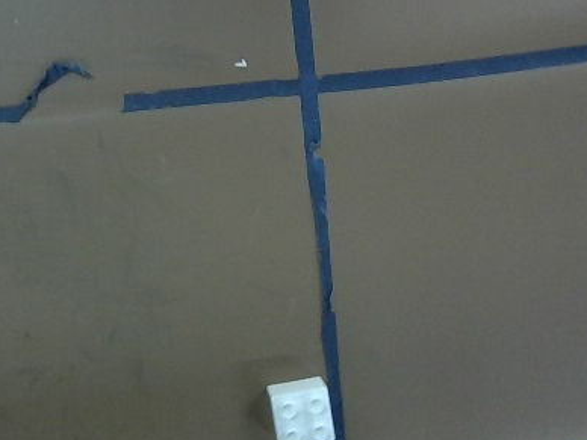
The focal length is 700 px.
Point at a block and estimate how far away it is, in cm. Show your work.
Location: (301, 401)
Endpoints: (275, 418), (330, 408)
Apparent size = sqrt((330 - 275)^2 + (418 - 408)^2) = 56 px
True size ≈ 3.1 cm
Distance = focal length * true size / apparent size = 700 * 3.1 / 56 = 38.8 cm
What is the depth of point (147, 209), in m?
0.394
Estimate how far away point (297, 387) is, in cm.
39.6
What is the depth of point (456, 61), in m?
0.397
